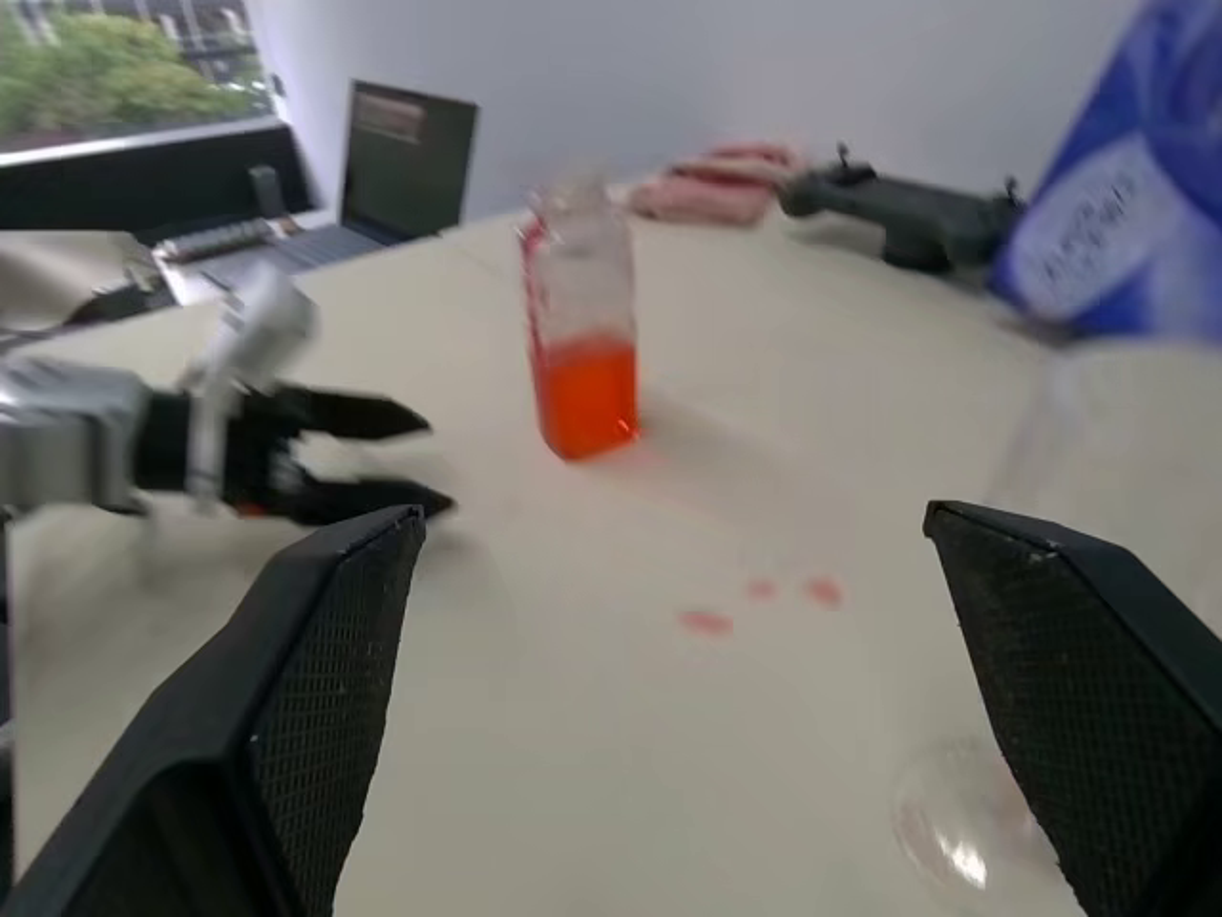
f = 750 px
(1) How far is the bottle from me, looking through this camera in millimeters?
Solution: 389 millimetres.
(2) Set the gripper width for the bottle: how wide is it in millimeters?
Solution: 63 millimetres.
